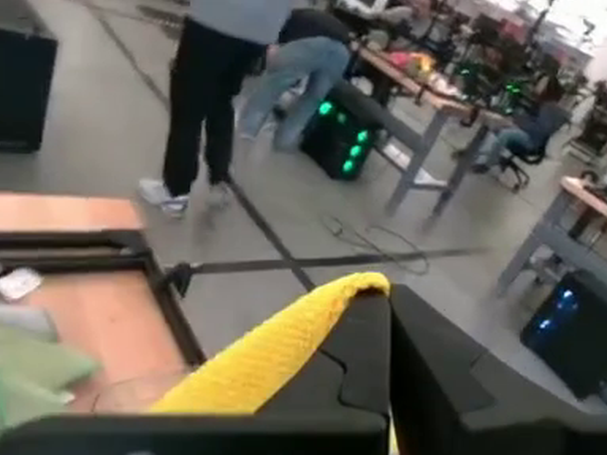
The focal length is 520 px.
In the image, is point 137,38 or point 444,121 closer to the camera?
point 444,121

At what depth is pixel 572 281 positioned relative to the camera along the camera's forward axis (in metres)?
2.662

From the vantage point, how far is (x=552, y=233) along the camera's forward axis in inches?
118.54

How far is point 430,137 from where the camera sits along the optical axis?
347.3cm

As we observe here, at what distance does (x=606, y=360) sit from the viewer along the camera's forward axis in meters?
2.524

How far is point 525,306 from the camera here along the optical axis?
3.219 meters

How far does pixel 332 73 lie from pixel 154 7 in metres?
2.533

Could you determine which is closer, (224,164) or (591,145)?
(224,164)

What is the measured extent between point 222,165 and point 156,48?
2.099 metres

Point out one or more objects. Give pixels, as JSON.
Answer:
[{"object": "cloth", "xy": [265, 354]}]

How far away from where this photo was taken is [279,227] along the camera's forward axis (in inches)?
115.28

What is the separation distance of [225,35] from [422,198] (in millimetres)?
2455

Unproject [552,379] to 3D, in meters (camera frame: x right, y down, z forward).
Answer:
(1.335, 0.815, 2.654)

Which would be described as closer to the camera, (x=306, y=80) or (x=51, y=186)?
(x=51, y=186)

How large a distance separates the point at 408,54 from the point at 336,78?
2.376ft

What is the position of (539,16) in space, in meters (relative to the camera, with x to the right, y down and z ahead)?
(1.861, -1.659, 3.902)

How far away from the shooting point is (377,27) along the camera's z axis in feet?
12.822

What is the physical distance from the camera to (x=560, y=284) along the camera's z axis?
2709mm
